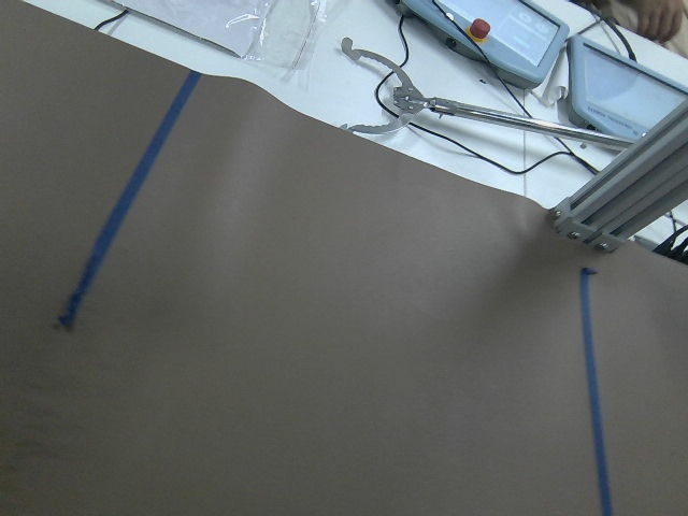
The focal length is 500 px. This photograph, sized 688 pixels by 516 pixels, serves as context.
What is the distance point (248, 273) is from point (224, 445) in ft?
0.405

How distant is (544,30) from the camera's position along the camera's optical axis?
31.59 inches

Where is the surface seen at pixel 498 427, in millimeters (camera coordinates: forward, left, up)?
(367, -113, -122)

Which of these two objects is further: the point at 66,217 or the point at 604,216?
the point at 604,216

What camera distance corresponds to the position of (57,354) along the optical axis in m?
0.321

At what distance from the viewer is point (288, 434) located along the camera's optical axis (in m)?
0.332

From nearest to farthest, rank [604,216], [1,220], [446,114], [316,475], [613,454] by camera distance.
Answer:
1. [316,475]
2. [1,220]
3. [613,454]
4. [604,216]
5. [446,114]

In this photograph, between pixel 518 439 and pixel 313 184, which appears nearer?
pixel 518 439

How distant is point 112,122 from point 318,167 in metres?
0.173

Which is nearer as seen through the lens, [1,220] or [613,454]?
[1,220]

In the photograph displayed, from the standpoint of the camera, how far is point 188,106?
0.435 m

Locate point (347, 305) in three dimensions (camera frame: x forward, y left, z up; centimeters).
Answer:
(38.5, -0.2, -3.5)

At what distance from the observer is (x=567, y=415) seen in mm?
384

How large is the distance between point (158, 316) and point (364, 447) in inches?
6.62

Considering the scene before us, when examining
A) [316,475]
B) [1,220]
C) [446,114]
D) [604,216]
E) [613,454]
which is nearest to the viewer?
[316,475]

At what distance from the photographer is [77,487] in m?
0.290

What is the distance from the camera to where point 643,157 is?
0.408 m

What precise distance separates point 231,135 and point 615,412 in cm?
38.9

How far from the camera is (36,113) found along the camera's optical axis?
39.7cm

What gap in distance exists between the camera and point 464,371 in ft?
1.254

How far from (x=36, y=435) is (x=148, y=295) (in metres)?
0.108

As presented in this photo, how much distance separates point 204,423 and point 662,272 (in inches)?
17.04

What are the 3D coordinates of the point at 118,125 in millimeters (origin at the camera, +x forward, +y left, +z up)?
(409, 185, 111)
